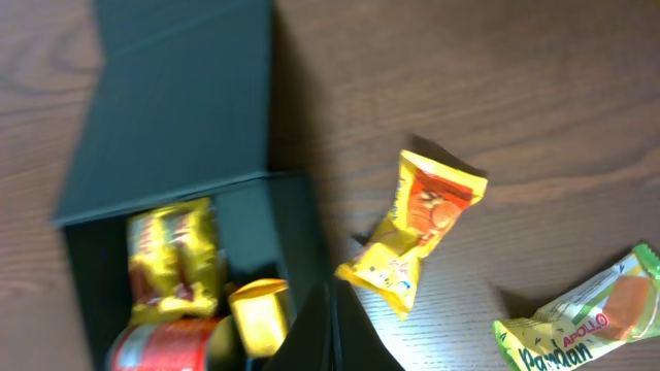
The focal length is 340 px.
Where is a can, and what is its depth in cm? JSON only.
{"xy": [184, 344], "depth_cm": 26.8}
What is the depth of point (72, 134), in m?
0.366
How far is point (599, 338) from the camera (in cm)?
20.8
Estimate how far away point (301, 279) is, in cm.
23.3
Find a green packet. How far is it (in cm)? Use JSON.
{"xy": [603, 315], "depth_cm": 21.4}
